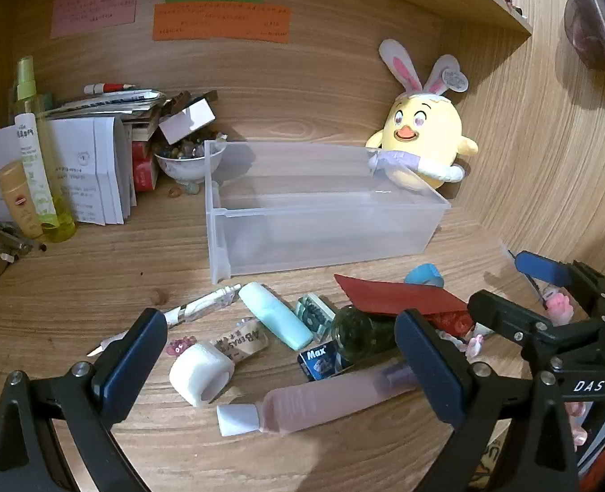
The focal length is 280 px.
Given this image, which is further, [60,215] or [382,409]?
[60,215]

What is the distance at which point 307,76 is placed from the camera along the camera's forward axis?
0.40 meters

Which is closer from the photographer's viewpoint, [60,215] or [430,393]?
[430,393]

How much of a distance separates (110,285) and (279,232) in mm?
170

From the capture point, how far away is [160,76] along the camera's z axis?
0.31 meters

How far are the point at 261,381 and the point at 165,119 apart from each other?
328 millimetres

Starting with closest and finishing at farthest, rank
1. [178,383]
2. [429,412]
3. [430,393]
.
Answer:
[430,393]
[178,383]
[429,412]

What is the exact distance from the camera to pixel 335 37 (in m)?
0.36

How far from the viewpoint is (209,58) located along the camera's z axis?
326 mm

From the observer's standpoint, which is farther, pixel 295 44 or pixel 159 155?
pixel 295 44

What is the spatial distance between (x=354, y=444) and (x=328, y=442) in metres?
0.02

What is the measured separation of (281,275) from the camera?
266mm

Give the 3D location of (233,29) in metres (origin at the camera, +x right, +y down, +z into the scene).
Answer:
(-0.096, -0.321, 0.307)

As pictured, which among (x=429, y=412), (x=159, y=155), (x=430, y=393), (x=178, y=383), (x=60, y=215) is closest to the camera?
(x=430, y=393)

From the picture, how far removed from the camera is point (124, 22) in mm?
232

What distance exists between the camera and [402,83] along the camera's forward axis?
429 millimetres

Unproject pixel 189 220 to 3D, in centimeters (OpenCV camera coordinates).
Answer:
(-13.4, -2.9, 30.7)

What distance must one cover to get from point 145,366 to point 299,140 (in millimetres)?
456

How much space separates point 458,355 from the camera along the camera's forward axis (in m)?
0.07

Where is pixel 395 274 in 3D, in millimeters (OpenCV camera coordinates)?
(103, 32, 291)

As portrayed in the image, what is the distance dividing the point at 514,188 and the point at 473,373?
43.0 centimetres

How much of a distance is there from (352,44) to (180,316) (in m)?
0.48

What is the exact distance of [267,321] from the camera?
210mm
